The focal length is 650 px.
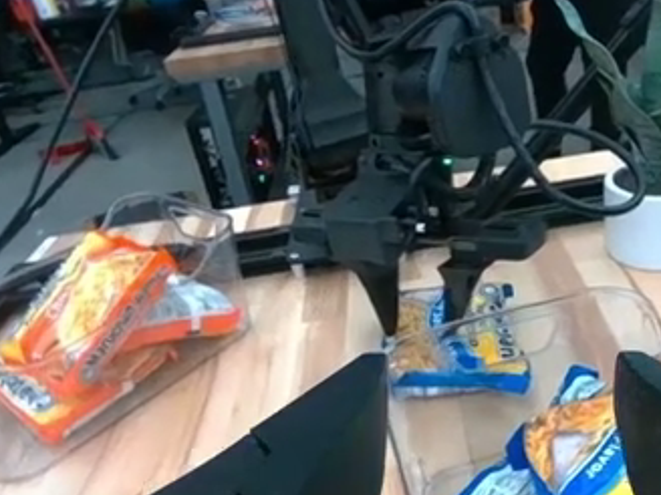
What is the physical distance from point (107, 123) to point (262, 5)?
2.531 metres

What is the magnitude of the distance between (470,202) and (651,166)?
0.231 m

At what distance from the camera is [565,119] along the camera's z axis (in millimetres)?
628

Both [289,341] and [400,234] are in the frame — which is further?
[289,341]

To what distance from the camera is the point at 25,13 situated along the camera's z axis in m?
3.865

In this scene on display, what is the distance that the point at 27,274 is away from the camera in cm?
75.5

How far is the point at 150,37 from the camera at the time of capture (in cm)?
440.4

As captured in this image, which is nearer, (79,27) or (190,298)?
(190,298)

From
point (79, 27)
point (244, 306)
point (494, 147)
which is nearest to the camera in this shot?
point (494, 147)

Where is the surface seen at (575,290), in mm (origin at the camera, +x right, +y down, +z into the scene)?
(226, 40, 574)

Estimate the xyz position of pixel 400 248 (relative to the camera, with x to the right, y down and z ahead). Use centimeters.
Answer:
(4.6, 0.1, 41.7)

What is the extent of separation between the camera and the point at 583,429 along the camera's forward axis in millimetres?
309

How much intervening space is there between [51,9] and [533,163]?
159.90 inches

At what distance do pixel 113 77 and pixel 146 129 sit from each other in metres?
0.662

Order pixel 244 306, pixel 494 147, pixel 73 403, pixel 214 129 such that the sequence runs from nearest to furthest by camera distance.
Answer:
pixel 494 147, pixel 73 403, pixel 244 306, pixel 214 129

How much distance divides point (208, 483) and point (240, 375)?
0.522 meters

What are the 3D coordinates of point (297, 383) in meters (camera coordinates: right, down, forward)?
(-0.025, 0.113, 0.548)

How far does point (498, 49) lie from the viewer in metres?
0.377

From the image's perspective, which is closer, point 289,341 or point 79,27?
point 289,341

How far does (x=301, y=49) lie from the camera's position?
0.625 m

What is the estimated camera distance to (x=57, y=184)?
11.481ft

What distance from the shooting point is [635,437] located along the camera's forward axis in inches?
3.49

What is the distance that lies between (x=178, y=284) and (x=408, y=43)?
1.005 feet
